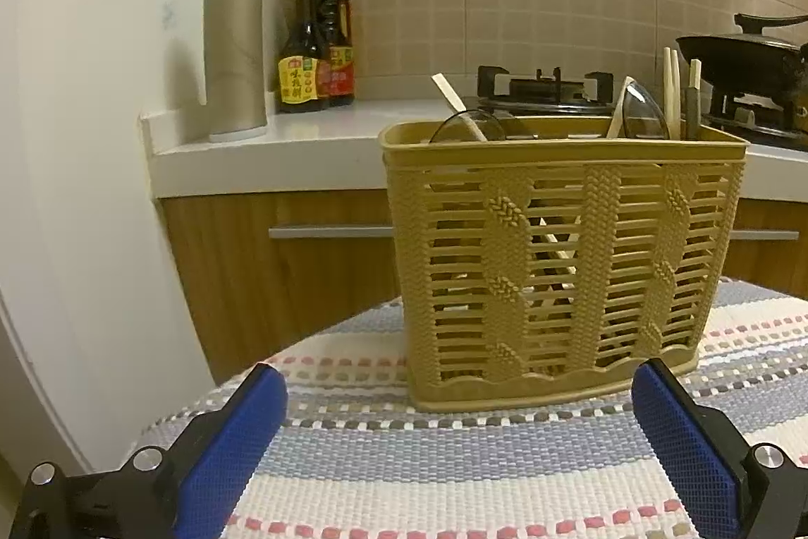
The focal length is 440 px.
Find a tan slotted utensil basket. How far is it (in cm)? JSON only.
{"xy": [564, 258], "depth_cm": 19.2}
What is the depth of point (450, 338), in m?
0.210
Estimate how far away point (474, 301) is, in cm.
19.9
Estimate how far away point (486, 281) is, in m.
0.195
